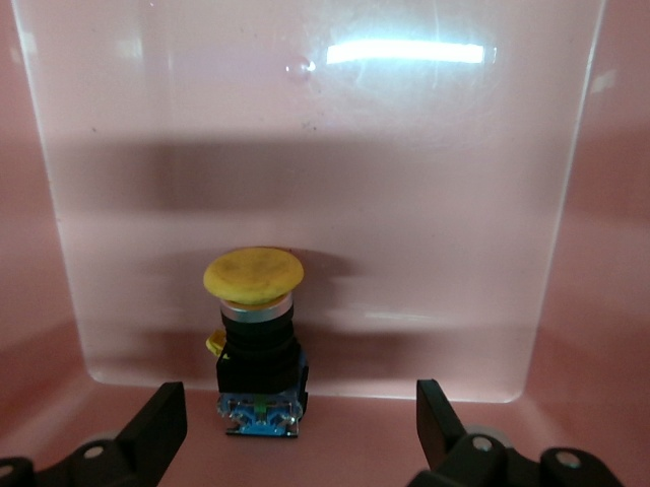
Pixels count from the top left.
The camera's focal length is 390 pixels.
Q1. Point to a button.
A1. [254, 339]

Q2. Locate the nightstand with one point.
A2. I'd need a view that shows the nightstand, and this one doesn't.

